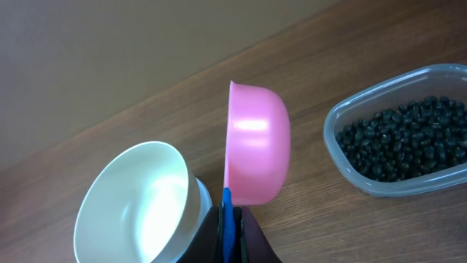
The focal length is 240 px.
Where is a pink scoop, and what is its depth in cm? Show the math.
Location: (258, 125)
Edge pixels: (226, 143), (289, 147)
Size in the image = sqrt((289 - 226)^2 + (147 - 143)^2) = 63 px
Physical size: about 2.8 cm
Distance from the camera = focal length * physical size / size in the image = 240 * 2.8 / 63 = 10.7 cm
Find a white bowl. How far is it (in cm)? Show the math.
Location: (147, 204)
Edge pixels: (83, 202), (211, 202)
Size in the image = 211 - 83 = 128 px
Physical size: about 17.0 cm
Distance from the camera = focal length * physical size / size in the image = 240 * 17.0 / 128 = 31.9 cm
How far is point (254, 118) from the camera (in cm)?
10.2
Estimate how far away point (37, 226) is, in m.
0.49
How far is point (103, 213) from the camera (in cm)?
32.4
